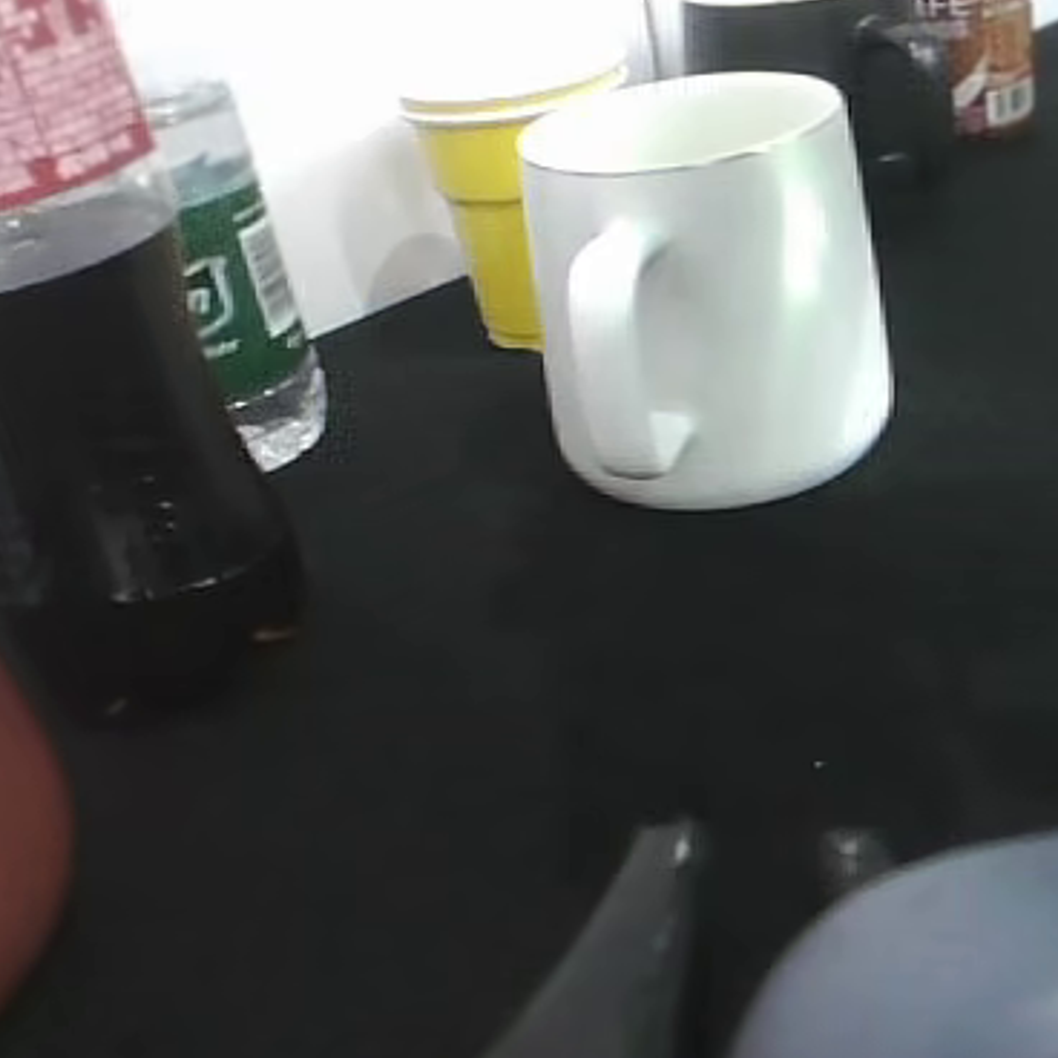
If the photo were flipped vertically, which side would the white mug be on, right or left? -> Right
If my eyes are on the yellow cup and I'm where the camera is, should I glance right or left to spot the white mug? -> Right
